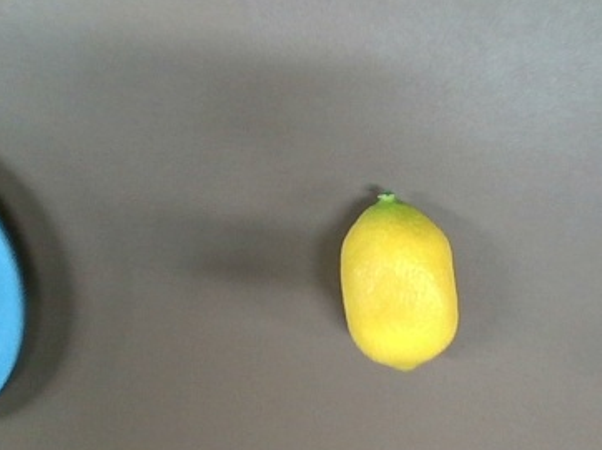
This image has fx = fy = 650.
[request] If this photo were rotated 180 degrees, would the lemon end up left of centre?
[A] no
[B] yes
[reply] B
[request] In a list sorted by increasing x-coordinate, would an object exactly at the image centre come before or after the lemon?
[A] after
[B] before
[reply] B
